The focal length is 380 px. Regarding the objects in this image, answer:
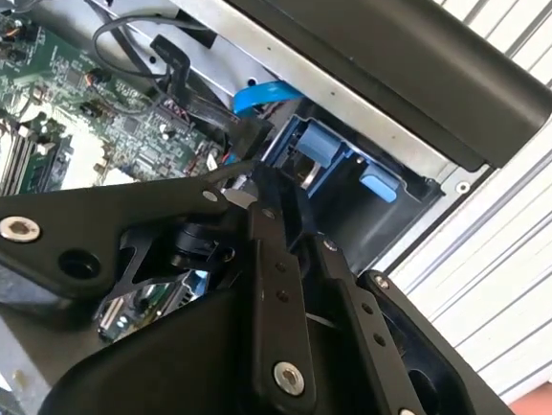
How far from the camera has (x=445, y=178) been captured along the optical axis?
0.483ft

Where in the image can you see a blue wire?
[262,96]

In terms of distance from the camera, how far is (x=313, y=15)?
0.130 metres

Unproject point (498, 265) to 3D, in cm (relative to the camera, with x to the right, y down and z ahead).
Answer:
(19.3, 5.0, 33.1)

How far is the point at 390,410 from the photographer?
0.066 meters

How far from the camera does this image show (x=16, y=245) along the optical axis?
0.066m

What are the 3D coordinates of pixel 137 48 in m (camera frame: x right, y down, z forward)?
(-0.113, -0.129, 0.304)

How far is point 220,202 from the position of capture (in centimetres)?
11.1

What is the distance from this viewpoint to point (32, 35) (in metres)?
0.302

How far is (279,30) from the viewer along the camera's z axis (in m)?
0.134

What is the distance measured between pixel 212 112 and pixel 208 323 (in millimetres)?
78

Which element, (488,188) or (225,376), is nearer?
(225,376)

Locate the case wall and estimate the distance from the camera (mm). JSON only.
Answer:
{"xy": [391, 46], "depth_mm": 131}

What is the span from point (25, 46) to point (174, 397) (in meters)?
0.353

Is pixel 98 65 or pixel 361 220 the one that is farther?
pixel 98 65

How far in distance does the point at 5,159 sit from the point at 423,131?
375mm

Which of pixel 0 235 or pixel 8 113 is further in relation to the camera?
pixel 8 113

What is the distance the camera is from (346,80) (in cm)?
13.8

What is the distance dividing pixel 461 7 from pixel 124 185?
26.7 cm
